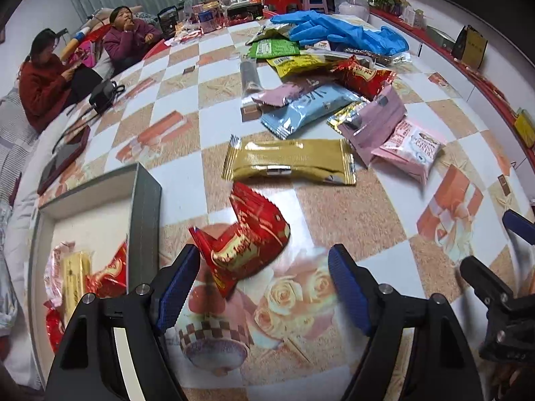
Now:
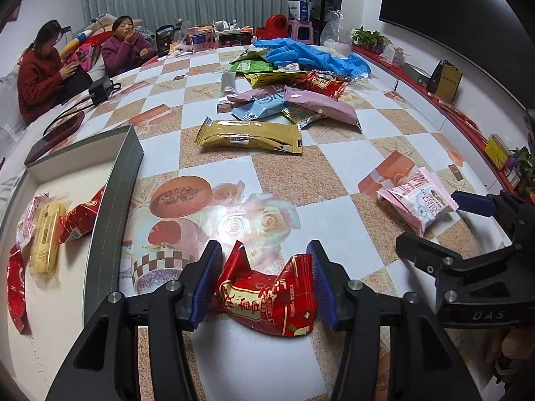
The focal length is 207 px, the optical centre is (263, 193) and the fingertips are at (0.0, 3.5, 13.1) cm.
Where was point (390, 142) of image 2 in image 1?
[445, 152]
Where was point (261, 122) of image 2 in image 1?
[302, 142]
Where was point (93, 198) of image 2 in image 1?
[116, 255]
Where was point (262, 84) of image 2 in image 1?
[294, 76]
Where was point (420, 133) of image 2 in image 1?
[472, 133]
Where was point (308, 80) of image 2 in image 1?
[348, 68]
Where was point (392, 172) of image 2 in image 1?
[450, 198]
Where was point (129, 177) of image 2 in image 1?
[151, 231]
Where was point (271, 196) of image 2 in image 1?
[324, 251]
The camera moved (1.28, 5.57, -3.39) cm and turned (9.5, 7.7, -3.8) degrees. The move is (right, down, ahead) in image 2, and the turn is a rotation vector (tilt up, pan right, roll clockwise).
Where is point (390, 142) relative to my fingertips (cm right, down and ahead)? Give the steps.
Match in image 1: (445, 152)
Lens distortion: large, but it has little effect on this depth
Without the rotation = (445, 152) rotated by (-9.5, -7.7, 3.8) degrees = (400, 199)
Parallax in y = 199 - 142 = 57 px
Pixels from centre = 199 - 193 = 6 px
Depth = (focal length * move down - pixels from centre * move ahead) / parallax = (207 * 5.57 - 6 * (-3.39)) / 57 = (1152.99 - (-20.34)) / 57 = 1173.33 / 57 = 20.6 cm
Right of the camera ~ 15.1 cm
Down from the camera ~ -6.1 cm
From the fingertips = (right, down, depth) - fingertips = (15.1, -6.1, 20.6) - (0.0, 3.5, 13.1) = (15.1, -9.6, 7.5) cm
Is that point where the fingertips would close? no
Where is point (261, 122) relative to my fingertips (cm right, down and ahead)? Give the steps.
Match in image 1: (302, 142)
Lens distortion: small
Without the rotation = (302, 142) rotated by (-9.5, -7.7, 3.8) degrees = (275, 180)
Parallax in y = 180 - 122 = 58 px
Pixels from centre = 180 - 193 = -13 px
Depth = (focal length * move down - pixels from centre * move ahead) / parallax = (207 * 5.57 - (-13) * (-3.39)) / 58 = (1152.99 - 44.07) / 58 = 1108.92 / 58 = 19.1 cm
Right of the camera ~ -0.2 cm
Down from the camera ~ -6.8 cm
From the fingertips = (right, down, depth) - fingertips = (-0.2, -6.8, 19.1) - (0.0, 3.5, 13.1) = (-0.2, -10.3, 6.0) cm
Is that point where the fingertips would close? no
